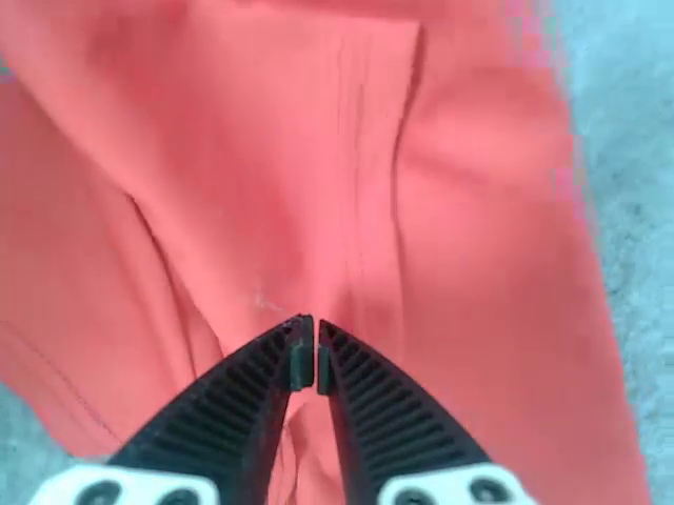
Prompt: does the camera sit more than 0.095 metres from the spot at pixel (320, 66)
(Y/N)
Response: Y

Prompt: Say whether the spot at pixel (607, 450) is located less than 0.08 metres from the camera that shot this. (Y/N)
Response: N

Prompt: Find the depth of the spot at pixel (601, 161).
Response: 0.151 metres

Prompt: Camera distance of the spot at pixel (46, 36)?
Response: 0.122 metres

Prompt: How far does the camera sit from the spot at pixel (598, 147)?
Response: 0.150 metres

